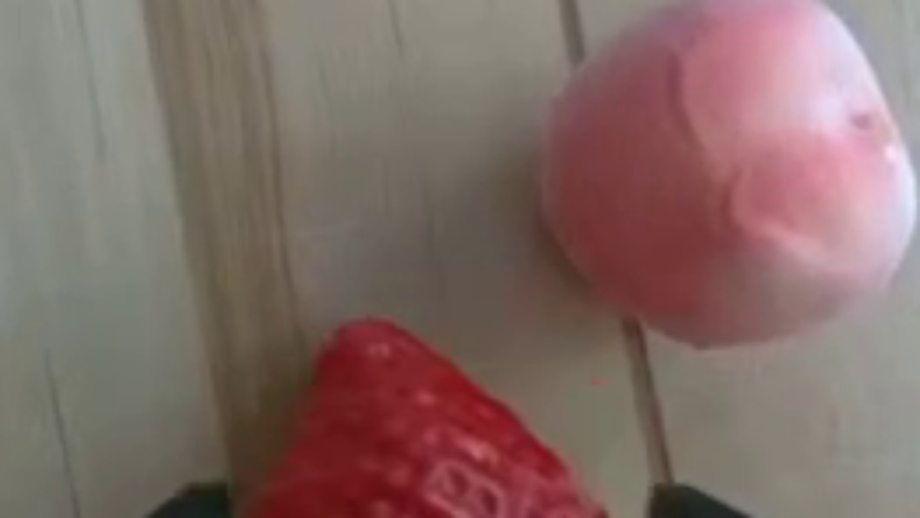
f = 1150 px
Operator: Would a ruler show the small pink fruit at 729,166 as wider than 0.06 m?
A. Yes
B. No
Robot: B.
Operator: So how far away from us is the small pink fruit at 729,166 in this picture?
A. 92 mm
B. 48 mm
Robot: A.
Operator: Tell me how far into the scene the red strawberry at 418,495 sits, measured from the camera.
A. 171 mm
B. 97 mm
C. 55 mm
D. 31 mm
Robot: B.
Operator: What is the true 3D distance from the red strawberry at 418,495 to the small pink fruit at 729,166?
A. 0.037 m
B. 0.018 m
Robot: A.
